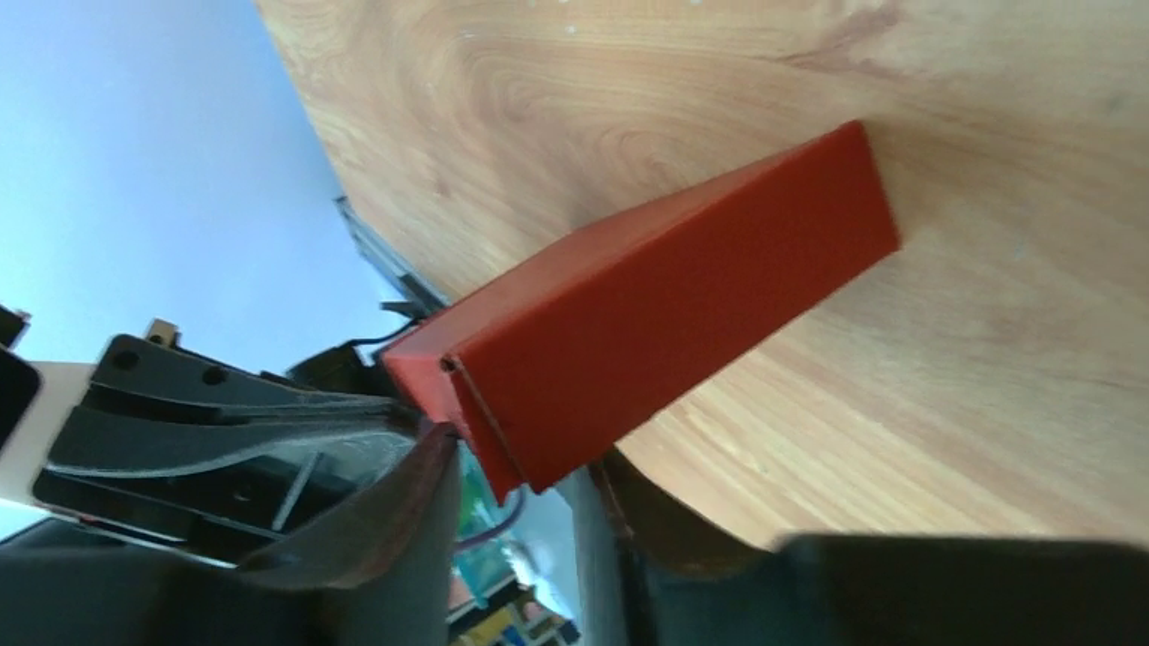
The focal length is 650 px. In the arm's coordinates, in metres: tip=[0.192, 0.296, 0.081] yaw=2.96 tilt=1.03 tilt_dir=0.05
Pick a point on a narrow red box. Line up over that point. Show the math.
Narrow red box: pixel (564, 352)
Going straight down, the gripper lands at: (730, 294)
Gap right in the picture ≈ 0.015 m (measured parallel to the ground, though from here the point appears left of the landing spot)
Gap up in the picture ≈ 0.054 m (measured parallel to the ground, though from here the point appears below the landing spot)
Picture right, in the arm's axes = (cos(yaw), sin(yaw)) = (cos(2.96), sin(2.96)) = (-0.984, 0.181)
Picture up, in the arm's axes = (-sin(yaw), cos(yaw)) = (-0.181, -0.984)
Move = gap right × picture right + gap up × picture up = 0.015 × (-0.984, 0.181) + 0.054 × (-0.181, -0.984) = (-0.025, -0.050) m
New position = tip + move = (0.192, 0.296) + (-0.025, -0.050) = (0.167, 0.246) m
Distance to move = √((-0.025)² + (-0.050)²) = 0.056 m
Lined up to begin with (within 0.02 m)? 0.056 ≥ 0.02, so no
